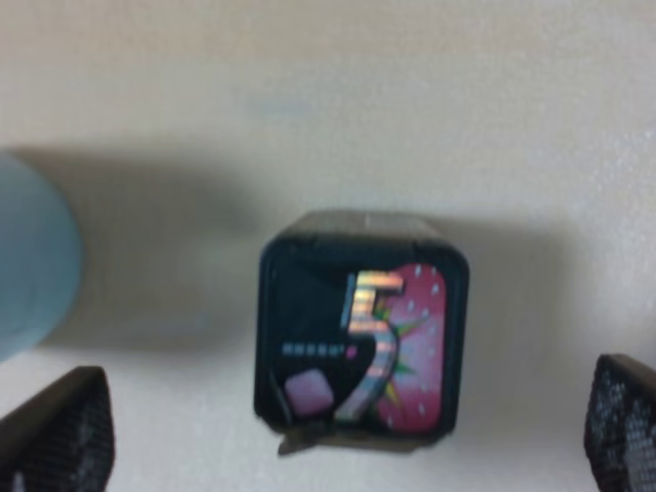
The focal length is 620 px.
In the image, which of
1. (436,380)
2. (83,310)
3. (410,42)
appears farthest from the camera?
(83,310)

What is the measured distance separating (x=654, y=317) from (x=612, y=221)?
3.3cm

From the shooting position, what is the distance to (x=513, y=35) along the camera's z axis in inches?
7.18

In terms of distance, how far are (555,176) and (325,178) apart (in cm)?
6.9

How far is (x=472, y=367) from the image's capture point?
7.80 inches

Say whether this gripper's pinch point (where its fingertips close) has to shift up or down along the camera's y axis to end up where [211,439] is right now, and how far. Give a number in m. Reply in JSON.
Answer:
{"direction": "down", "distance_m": 0.033}

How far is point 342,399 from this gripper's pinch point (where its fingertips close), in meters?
0.003

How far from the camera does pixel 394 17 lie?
0.184 metres

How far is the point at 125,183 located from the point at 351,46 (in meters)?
0.082

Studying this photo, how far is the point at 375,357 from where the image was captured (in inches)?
4.61

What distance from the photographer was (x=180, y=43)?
7.47 inches

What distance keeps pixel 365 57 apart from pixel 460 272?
9.6 cm

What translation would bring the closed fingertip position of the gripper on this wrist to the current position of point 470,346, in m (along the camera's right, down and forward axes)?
(0.042, 0.000, 0.077)

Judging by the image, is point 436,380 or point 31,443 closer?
point 31,443

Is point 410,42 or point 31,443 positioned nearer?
point 31,443

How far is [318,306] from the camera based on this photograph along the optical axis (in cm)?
11.6

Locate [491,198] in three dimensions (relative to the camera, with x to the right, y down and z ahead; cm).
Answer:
(5.1, -1.6, 19.0)

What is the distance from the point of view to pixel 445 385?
0.117 meters

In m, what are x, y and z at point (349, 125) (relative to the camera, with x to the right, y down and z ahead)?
(0.007, -0.038, 0.189)

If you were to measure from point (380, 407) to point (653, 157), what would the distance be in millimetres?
123

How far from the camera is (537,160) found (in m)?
0.187

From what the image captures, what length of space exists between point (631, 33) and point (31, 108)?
0.598 feet

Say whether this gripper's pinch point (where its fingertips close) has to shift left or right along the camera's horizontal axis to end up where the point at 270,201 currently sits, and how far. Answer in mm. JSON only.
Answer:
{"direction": "left", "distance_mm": 22}

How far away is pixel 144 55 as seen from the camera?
0.627 ft

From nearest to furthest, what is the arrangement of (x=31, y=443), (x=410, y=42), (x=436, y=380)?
1. (x=31, y=443)
2. (x=436, y=380)
3. (x=410, y=42)

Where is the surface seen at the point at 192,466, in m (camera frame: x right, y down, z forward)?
(-0.045, 0.073, 0.210)
